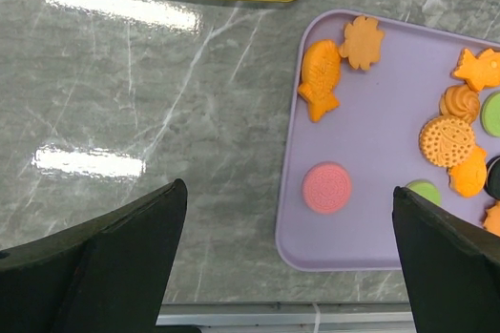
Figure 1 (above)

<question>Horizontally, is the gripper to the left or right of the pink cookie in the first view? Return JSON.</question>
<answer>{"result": "left"}</answer>
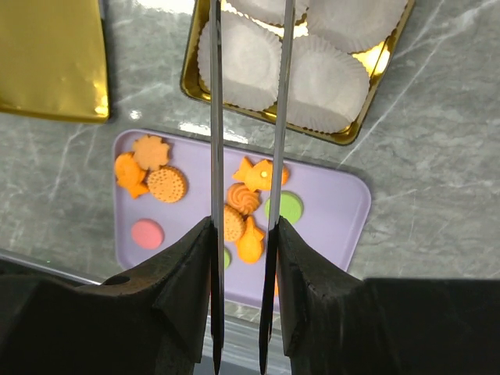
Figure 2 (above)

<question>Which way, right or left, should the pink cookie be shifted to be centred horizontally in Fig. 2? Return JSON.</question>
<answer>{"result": "right"}</answer>
